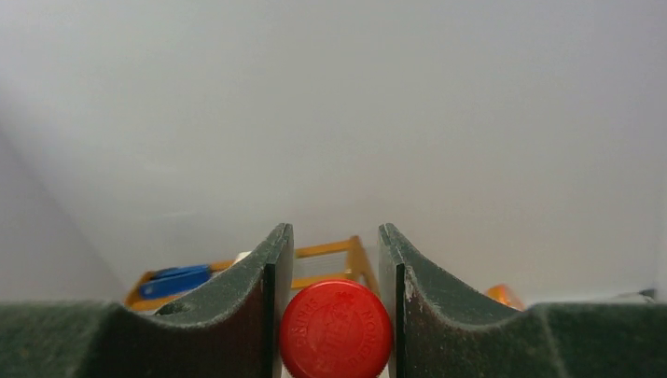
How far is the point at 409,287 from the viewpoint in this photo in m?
0.095

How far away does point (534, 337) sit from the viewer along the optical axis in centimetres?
4.0

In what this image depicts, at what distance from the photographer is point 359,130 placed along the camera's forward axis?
68.5cm

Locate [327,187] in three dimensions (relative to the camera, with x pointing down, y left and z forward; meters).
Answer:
(-0.004, 0.010, 0.758)

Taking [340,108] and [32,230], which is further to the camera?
[32,230]

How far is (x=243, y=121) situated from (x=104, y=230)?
46.9 cm

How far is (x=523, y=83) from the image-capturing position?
60.3 cm

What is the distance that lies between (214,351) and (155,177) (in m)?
0.826

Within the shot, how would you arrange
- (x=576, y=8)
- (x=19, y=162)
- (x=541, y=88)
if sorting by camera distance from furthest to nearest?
(x=19, y=162), (x=541, y=88), (x=576, y=8)

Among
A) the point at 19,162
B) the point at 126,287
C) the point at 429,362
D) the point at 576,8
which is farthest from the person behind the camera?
the point at 126,287

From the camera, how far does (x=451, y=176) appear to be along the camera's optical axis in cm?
70.8

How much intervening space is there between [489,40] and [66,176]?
2.801ft

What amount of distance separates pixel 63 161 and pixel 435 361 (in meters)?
0.953

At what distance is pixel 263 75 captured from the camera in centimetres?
65.8

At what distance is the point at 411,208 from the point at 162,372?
2.387ft

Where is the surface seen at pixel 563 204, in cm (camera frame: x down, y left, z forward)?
(2.8, -41.1, 70.6)

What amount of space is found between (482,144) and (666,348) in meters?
0.679

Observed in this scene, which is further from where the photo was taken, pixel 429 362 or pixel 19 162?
pixel 19 162

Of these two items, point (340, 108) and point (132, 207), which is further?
point (132, 207)

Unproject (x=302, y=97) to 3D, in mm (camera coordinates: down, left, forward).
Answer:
(-151, 51, 669)

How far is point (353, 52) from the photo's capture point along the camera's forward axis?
617 mm

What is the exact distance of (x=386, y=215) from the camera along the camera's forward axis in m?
0.773

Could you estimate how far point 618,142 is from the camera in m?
0.629
